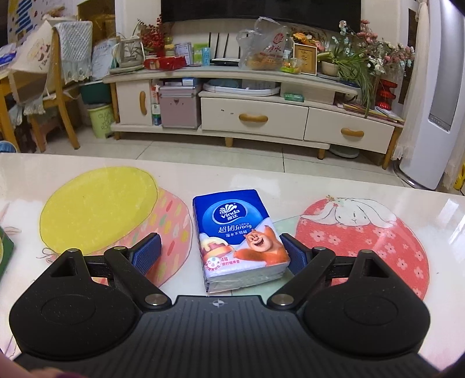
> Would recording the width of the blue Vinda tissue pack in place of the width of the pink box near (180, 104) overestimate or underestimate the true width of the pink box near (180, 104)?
Underestimate.
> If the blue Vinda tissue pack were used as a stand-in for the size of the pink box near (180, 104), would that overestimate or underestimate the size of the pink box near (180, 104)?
Underestimate.
